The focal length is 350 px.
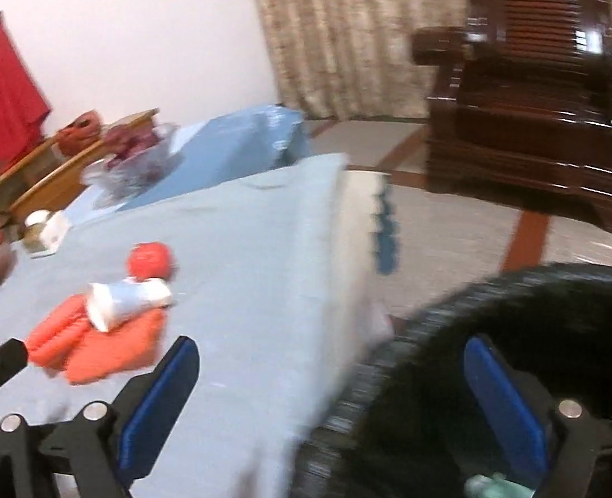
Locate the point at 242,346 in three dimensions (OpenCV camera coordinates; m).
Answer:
(-0.054, 0.082, 0.279)

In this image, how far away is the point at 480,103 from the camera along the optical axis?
986mm

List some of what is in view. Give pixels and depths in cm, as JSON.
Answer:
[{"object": "cup", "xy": [118, 302], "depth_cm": 29.4}, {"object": "dark wooden armchair", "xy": [534, 100], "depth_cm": 94.8}, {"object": "black trash bin", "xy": [556, 302], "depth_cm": 20.1}]

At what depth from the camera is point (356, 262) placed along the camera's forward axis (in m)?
0.36

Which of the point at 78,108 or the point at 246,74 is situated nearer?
the point at 78,108

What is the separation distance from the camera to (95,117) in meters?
1.27

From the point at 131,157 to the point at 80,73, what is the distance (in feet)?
4.34

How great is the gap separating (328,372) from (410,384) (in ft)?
0.20

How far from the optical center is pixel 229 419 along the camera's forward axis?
22.6cm

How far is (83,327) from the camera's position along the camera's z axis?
312 mm

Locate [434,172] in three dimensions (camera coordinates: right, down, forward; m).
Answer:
(0.487, -0.291, 1.232)

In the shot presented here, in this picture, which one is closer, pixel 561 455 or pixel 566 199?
pixel 561 455

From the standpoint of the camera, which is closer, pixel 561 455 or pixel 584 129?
pixel 561 455

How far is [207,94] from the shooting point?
202.5cm

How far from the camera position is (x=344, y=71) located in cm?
206.0

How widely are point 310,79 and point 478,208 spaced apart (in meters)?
1.67

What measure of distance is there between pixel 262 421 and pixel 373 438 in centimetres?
7.3

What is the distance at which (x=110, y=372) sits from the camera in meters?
0.28
